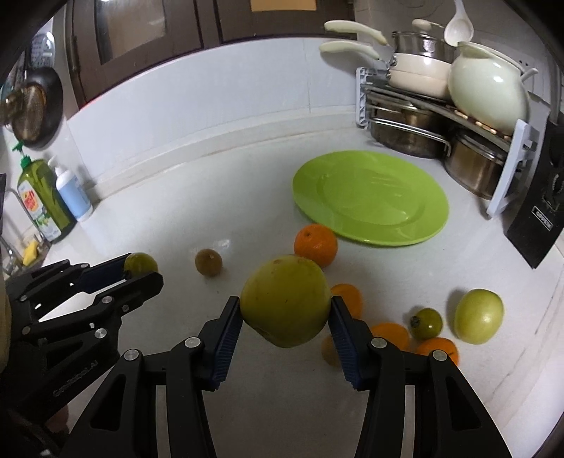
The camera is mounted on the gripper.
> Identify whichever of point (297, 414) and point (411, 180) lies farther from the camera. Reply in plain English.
Point (411, 180) is the farther one.
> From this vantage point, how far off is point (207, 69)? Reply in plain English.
Roughly 12.8 inches from the viewpoint.
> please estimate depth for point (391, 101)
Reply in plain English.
Around 12.4 inches.
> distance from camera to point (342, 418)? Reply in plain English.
Its depth is about 4.5 inches.
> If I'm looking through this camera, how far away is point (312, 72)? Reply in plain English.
Approximately 15.2 inches.
